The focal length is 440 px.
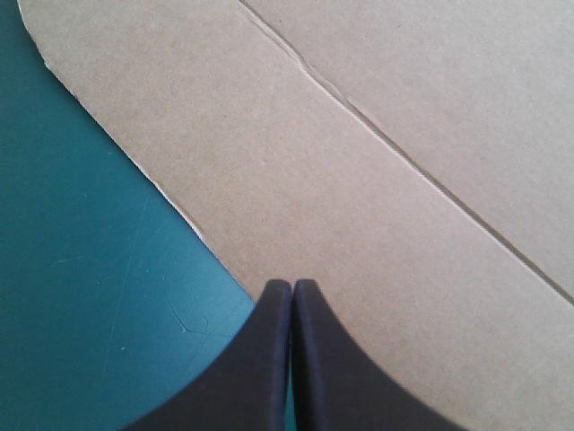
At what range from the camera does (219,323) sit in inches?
8.20

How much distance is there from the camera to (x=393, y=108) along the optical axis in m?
0.239

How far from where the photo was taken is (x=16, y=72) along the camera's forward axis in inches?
10.13

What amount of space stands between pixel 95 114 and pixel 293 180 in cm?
11.7

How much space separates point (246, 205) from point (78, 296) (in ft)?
0.301

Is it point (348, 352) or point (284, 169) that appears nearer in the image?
point (348, 352)

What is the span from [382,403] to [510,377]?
0.163 metres

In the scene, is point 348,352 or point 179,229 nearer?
point 348,352

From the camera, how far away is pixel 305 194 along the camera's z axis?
22.7 centimetres

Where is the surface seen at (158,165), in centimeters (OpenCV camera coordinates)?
(-6.8, -1.5, 23.6)

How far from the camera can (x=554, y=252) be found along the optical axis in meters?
0.213

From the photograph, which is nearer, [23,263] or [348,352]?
[348,352]

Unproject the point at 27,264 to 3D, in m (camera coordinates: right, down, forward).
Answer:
(-0.128, 0.035, 0.222)

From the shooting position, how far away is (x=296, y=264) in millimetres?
216

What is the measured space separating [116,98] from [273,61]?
0.295ft

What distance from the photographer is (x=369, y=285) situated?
8.32 inches

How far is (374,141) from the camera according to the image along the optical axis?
234 millimetres

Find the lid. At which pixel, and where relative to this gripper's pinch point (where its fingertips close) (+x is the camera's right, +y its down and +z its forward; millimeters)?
[387,136], offset (52, -63, 112)
